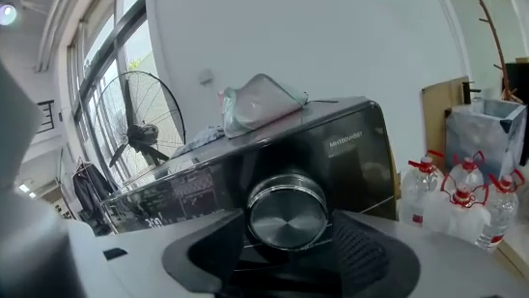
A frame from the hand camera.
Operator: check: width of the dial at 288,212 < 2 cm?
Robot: no
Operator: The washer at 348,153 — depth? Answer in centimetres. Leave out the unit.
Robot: 10
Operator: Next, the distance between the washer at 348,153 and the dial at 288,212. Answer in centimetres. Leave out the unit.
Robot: 6
